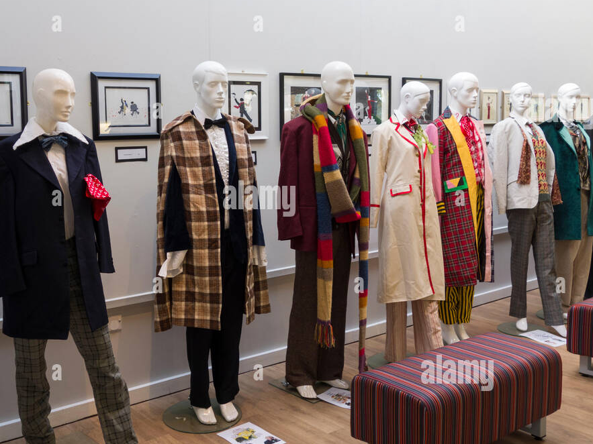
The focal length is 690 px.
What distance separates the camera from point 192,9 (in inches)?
167

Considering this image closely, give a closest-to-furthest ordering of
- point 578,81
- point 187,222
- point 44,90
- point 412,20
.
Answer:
point 44,90, point 187,222, point 412,20, point 578,81

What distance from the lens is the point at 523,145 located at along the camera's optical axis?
5231 mm

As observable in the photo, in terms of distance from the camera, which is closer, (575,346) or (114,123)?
(114,123)

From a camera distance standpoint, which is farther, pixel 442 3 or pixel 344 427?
pixel 442 3

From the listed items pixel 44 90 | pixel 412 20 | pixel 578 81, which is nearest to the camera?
pixel 44 90

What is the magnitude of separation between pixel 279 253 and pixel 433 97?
2.07 meters

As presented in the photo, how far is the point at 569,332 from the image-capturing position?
4.66m

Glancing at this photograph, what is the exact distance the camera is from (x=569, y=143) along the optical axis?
566cm

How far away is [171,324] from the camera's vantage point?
378cm

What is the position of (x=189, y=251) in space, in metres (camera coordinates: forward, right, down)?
(3.72, -0.58, 0.16)

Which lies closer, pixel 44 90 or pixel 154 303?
pixel 44 90

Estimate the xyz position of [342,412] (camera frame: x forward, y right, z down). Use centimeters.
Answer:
(409, 27, 113)

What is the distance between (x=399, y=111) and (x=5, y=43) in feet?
7.92

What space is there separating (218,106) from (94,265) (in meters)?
1.12

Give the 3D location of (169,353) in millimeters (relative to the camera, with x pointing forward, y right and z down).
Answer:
(4344, -806, 838)

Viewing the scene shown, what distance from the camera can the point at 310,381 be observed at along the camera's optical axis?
14.2 ft

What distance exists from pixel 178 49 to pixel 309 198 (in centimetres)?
121

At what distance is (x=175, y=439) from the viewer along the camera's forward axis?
370 centimetres

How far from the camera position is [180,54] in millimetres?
4191

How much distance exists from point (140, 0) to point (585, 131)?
3911mm

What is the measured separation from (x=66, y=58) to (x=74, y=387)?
187 cm

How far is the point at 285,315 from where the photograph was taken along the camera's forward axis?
499cm
